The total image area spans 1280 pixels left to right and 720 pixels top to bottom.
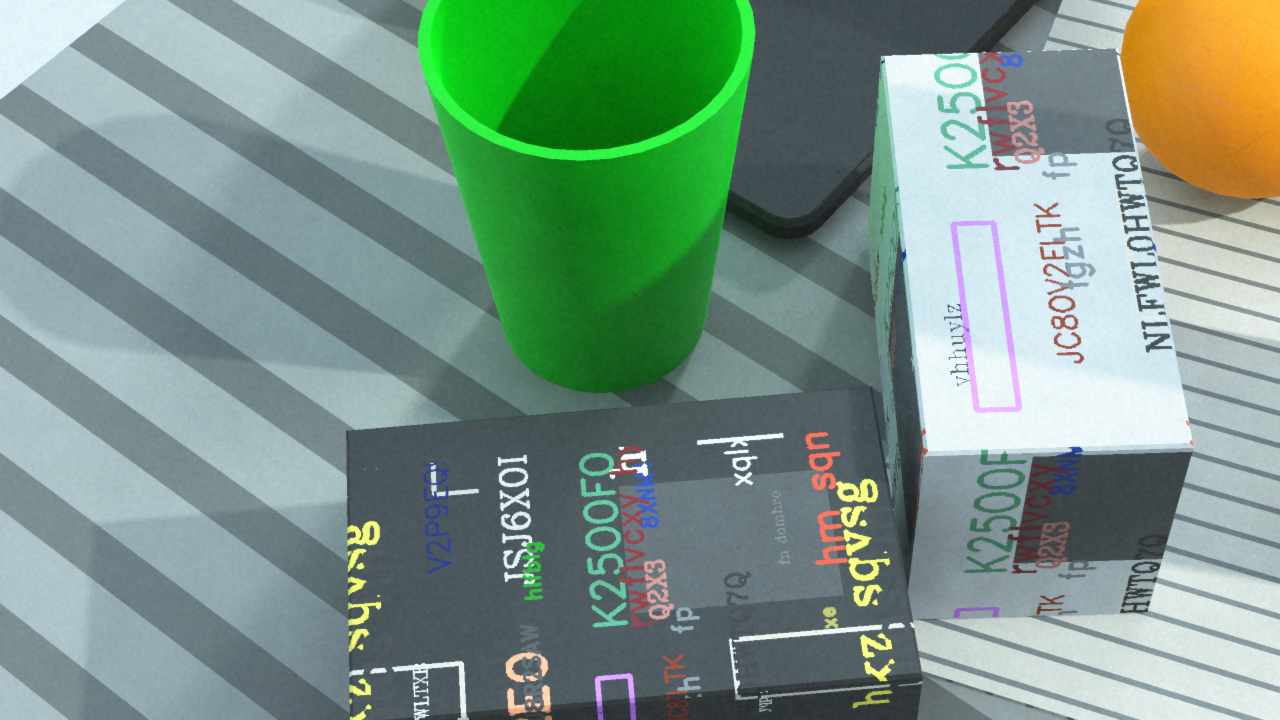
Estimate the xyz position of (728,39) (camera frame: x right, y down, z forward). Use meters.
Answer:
(0.022, -0.079, 0.591)

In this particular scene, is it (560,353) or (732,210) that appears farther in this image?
(732,210)

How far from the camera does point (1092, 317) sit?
0.56 meters

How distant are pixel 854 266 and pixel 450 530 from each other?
17.2 centimetres

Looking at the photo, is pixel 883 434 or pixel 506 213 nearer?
pixel 506 213

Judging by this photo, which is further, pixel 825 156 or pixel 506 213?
pixel 825 156

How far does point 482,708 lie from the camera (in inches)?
20.48

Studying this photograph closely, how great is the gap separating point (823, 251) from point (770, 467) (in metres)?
0.13

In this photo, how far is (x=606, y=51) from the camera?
2.055 ft

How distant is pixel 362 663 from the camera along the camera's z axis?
528mm

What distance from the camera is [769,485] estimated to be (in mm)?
552

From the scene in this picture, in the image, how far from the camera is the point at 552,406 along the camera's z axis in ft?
2.11

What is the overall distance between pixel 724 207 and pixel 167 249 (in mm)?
169

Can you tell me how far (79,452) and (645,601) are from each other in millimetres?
185

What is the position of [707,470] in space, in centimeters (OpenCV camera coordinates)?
(1.6, 2.6, 55.5)

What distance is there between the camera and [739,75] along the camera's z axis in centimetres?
56.5

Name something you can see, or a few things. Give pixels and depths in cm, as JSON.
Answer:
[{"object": "cup", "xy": [601, 218], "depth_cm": 57.2}]

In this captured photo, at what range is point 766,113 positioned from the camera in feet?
2.27
